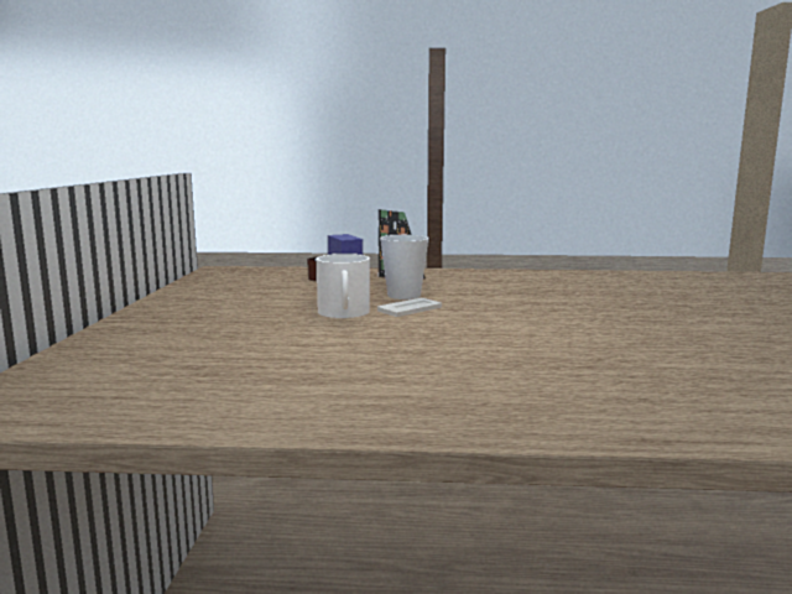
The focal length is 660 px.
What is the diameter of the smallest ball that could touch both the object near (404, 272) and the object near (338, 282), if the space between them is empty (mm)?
72
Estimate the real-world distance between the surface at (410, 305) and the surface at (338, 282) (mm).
146
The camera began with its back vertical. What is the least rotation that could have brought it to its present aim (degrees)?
13
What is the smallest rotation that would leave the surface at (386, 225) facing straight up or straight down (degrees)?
90
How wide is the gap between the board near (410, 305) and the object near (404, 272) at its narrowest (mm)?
29
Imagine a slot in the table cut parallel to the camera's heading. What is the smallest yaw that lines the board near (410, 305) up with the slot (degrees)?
50
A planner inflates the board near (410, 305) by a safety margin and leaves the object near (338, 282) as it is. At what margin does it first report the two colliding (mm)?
13
